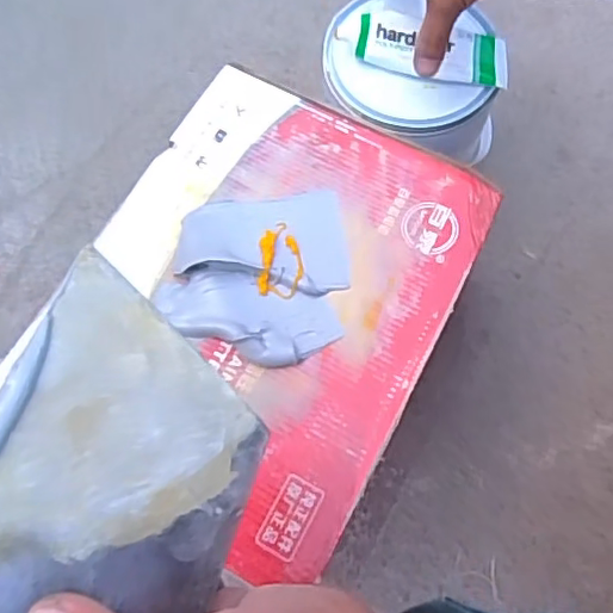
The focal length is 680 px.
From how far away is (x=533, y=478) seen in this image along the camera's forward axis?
0.62 m

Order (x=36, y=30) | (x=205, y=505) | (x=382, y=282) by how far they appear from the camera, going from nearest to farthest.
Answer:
(x=205, y=505) → (x=382, y=282) → (x=36, y=30)

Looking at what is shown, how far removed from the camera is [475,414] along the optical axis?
24.96 inches

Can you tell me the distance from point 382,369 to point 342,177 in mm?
148

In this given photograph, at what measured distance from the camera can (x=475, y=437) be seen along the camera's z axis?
628 mm

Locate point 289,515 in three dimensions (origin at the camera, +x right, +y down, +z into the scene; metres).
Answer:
(-0.009, 0.125, 0.442)

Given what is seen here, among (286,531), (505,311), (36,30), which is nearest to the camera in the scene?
(286,531)

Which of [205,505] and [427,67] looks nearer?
[205,505]

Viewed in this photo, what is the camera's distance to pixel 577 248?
26.71 inches

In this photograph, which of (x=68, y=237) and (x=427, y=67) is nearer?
(x=427, y=67)

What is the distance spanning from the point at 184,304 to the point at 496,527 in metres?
0.34

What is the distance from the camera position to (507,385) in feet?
2.11

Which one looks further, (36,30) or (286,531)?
(36,30)

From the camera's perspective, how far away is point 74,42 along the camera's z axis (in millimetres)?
766

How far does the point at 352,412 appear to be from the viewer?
459mm

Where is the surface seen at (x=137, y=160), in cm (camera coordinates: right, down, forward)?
(-18.0, -15.8, 72.7)

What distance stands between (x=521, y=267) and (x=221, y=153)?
1.072 feet

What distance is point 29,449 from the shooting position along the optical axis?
10.79 inches

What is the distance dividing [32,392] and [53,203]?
1.575 ft

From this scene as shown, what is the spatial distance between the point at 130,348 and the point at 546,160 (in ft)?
1.80

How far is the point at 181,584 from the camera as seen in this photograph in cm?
28.5

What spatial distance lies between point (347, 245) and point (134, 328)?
22.3 cm

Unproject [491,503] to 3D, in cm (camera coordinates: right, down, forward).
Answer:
(16.1, 16.7, 61.3)
